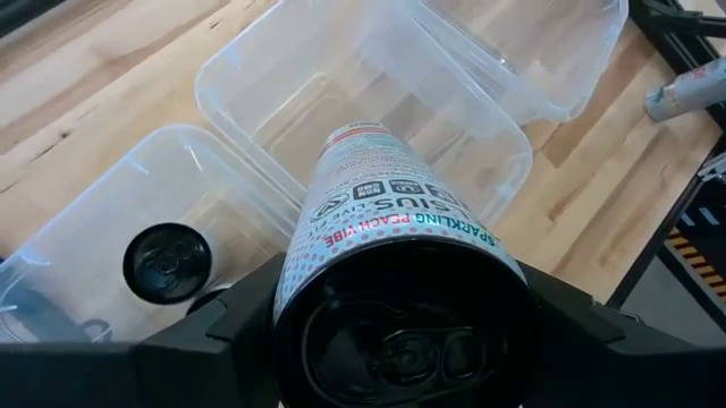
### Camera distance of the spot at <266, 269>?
roughly 0.092 m

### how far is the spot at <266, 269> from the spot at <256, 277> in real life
roughly 0.007 m

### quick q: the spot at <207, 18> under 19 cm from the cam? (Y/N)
N

